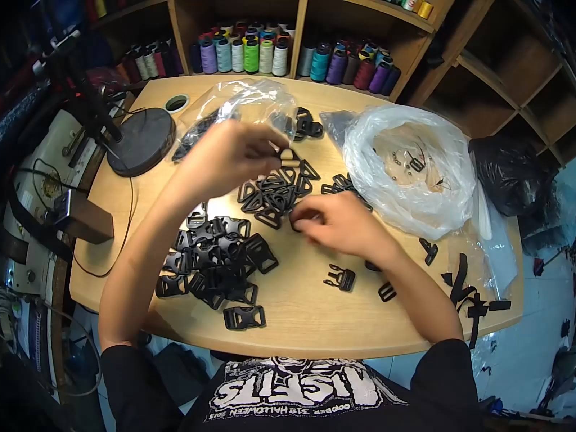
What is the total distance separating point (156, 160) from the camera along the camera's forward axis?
1.192 ft

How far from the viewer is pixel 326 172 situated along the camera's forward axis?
1.313ft

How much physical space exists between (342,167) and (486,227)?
396 millimetres

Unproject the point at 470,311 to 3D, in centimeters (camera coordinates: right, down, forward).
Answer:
(40.7, 20.7, 33.4)

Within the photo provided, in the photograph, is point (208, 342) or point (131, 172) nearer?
point (208, 342)

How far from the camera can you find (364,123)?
1.142 ft

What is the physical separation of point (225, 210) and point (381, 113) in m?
0.332

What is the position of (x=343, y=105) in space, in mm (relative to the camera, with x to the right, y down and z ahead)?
(131, -266, 473)

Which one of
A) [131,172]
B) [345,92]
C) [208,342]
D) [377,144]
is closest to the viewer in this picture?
[208,342]

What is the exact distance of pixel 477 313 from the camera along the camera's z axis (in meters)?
0.333

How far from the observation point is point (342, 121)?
42.6 centimetres

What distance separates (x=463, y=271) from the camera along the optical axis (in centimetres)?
34.8

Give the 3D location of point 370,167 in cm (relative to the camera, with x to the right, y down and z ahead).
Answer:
(14.5, -8.6, 36.7)

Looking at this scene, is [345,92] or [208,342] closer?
[208,342]

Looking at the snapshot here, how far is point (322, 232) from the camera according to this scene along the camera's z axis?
0.267 meters

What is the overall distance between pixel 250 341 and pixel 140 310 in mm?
172

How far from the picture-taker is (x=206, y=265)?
31.0cm

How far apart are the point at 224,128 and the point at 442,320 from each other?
363 millimetres

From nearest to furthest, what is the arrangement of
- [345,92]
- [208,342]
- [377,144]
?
[208,342] → [377,144] → [345,92]

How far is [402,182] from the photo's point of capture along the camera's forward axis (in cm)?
41.1

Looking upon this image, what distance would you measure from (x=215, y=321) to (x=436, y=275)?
412mm

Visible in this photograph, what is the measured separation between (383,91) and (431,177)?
0.392m
